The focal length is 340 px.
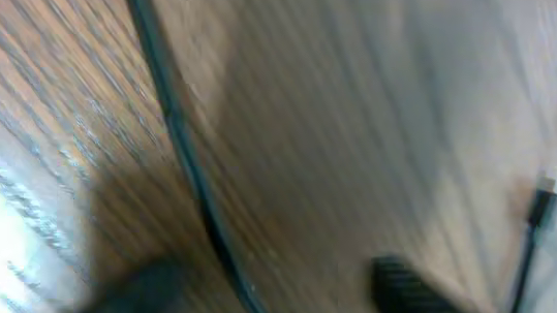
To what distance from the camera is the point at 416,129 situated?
13.9 centimetres

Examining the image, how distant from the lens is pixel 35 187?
0.085 metres

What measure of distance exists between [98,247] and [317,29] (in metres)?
0.097

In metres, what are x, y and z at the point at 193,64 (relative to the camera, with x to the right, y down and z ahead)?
(-0.025, -0.027, 0.099)

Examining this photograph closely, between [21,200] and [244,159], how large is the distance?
61 millimetres

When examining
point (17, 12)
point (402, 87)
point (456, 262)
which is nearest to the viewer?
point (17, 12)

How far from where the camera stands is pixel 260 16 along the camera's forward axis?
0.351 feet

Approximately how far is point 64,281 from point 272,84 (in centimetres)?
8.3

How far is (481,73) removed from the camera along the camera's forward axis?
6.04 inches

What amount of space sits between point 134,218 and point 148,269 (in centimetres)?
1.9

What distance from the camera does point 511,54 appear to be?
0.161 meters

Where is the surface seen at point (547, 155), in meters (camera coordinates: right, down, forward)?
(0.144, -0.001, 0.180)

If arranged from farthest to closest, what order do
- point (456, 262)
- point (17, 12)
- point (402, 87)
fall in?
point (456, 262) → point (402, 87) → point (17, 12)

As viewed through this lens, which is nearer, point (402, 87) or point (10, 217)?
point (10, 217)

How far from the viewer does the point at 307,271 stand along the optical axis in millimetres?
122

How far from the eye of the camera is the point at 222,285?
108 millimetres

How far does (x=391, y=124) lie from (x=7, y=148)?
0.123 m

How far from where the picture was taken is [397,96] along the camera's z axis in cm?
13.3

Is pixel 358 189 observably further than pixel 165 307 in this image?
Yes

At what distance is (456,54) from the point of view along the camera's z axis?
0.146 meters

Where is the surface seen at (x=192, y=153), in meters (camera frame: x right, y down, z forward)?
(-0.026, -0.001, 0.101)

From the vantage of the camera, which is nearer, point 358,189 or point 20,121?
point 20,121

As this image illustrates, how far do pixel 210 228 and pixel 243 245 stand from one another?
1.3cm
